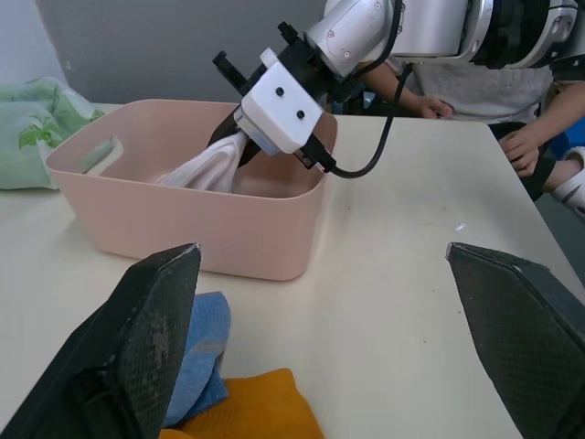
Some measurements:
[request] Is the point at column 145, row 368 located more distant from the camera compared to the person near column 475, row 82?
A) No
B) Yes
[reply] A)
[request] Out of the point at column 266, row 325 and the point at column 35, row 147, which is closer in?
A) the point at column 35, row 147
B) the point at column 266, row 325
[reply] B)
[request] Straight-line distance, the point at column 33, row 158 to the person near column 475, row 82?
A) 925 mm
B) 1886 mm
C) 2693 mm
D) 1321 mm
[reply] A)
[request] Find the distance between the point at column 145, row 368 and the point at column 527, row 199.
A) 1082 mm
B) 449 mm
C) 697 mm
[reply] B)
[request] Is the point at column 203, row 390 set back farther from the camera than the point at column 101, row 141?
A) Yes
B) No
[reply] B)
